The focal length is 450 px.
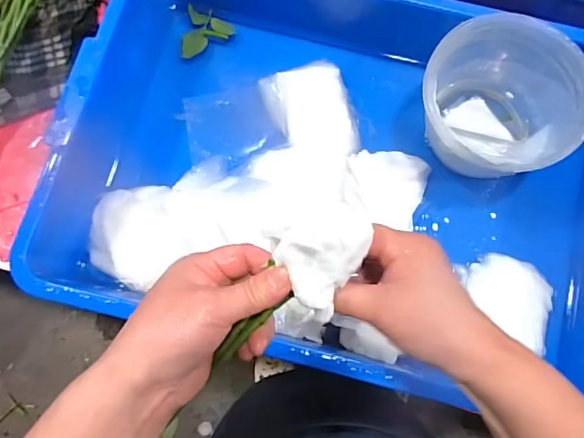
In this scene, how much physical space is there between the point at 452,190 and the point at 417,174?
0.187ft

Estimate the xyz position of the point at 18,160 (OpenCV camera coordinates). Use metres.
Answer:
(-0.345, -0.074, 0.583)

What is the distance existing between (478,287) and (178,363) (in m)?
0.36

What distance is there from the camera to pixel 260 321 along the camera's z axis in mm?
306

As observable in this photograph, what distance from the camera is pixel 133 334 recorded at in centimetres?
26.3

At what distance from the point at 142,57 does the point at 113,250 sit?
9.00 inches

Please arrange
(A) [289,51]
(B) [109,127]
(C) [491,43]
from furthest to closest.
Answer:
(A) [289,51]
(B) [109,127]
(C) [491,43]

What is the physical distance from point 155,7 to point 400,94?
1.029 ft

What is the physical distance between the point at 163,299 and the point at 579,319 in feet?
1.44

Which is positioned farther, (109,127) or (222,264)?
(109,127)

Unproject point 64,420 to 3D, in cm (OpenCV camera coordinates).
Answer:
(-12.4, 11.1, 25.3)

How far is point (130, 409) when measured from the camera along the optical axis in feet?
0.85

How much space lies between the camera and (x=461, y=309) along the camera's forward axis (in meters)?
0.27

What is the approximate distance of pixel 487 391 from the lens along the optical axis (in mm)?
258

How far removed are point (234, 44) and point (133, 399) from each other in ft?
1.48

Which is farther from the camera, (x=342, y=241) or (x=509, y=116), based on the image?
(x=509, y=116)

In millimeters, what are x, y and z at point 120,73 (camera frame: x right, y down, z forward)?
(-190, -162, 506)

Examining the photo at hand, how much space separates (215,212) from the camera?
18.71 inches

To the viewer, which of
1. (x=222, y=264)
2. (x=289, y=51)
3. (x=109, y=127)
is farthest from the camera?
(x=289, y=51)

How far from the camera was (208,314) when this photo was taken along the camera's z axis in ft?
0.88

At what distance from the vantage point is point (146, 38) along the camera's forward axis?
53.5cm

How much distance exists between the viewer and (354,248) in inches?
10.81

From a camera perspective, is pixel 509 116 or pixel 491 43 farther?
pixel 509 116
